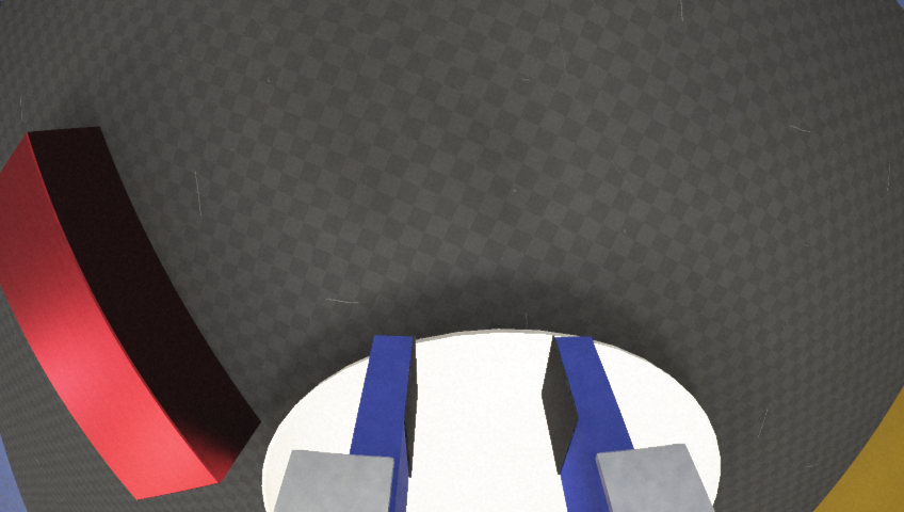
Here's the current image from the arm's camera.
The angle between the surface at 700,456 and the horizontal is 50°.
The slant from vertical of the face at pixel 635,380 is 57°.
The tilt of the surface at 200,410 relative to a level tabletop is 90°.
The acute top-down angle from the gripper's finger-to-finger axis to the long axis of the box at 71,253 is 62°.
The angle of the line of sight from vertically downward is 16°.
